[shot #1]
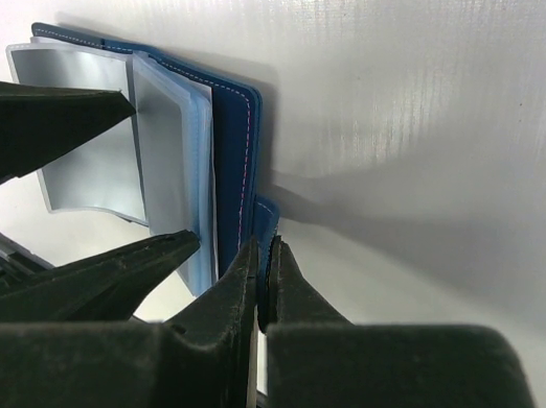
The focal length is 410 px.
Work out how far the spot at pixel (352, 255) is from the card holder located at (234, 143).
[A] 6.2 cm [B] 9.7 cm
[A]
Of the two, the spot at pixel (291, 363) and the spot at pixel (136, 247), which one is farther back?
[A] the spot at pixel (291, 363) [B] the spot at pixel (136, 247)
[B]
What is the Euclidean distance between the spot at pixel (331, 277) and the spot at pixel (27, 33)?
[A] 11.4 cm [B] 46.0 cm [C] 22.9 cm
[C]
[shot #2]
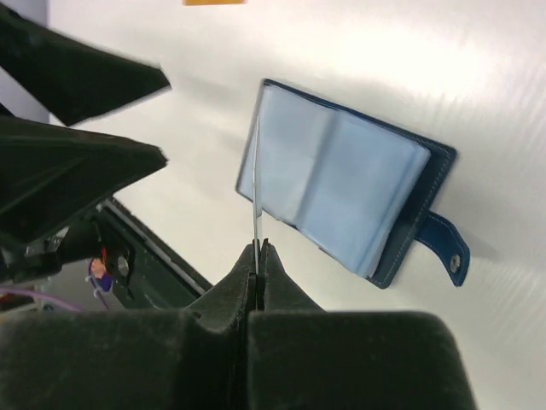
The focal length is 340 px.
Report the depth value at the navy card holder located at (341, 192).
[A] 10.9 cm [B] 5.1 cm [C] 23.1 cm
[C]
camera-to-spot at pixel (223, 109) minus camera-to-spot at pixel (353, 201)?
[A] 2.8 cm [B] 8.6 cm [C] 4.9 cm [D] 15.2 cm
[B]
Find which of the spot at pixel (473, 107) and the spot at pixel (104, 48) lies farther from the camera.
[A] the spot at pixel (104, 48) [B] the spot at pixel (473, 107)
[A]
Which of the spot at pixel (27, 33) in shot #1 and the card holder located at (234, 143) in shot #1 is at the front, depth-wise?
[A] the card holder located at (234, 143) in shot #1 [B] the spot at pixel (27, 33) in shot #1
[A]
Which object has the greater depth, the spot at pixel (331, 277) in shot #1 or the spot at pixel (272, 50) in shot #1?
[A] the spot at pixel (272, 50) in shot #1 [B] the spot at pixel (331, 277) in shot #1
[B]
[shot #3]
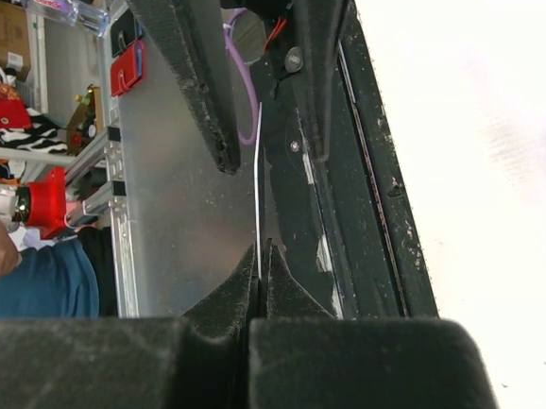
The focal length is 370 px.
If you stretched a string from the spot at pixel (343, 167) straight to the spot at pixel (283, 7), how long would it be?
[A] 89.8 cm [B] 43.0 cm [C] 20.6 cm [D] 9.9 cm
[C]
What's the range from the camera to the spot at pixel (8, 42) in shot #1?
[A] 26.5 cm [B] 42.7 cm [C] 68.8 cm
[A]
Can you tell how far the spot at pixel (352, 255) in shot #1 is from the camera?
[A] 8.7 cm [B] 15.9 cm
[B]
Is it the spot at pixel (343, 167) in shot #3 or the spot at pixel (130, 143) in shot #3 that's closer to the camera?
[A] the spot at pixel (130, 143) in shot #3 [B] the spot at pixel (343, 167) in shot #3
[B]
